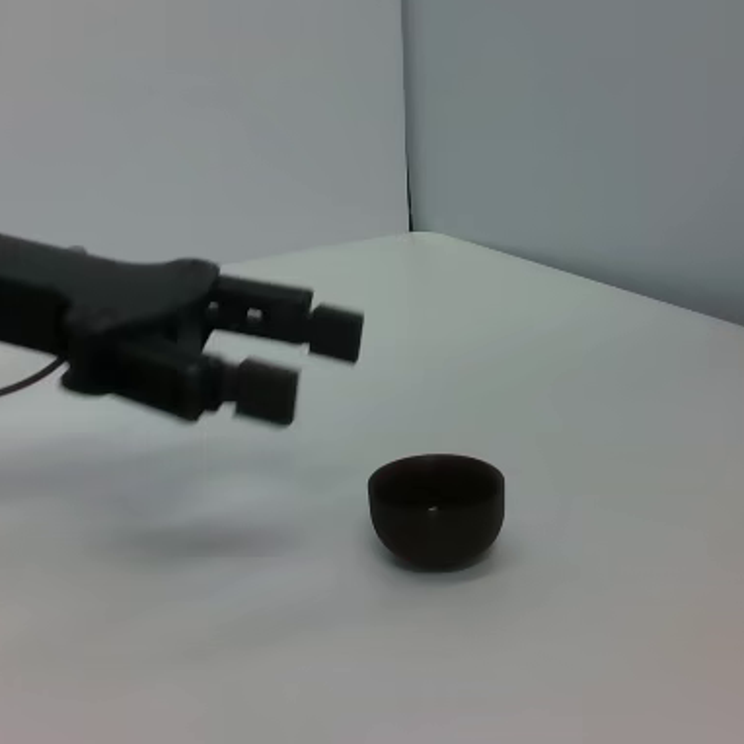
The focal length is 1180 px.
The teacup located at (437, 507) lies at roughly 454 millimeters from the camera.
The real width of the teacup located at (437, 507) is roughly 48 millimeters.
